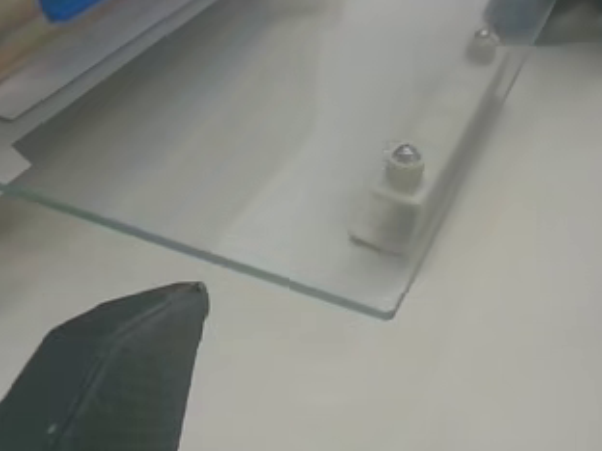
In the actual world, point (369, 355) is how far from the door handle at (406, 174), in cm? roughly 7.2 centimeters
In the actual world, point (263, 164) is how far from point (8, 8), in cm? roughly 9.3 centimeters
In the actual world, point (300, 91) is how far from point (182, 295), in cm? roughly 23.4 centimeters
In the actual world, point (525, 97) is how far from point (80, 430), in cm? roughly 29.2 centimeters
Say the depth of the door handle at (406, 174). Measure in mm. roughly 262 millimeters
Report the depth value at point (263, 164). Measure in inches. roughly 11.1 inches
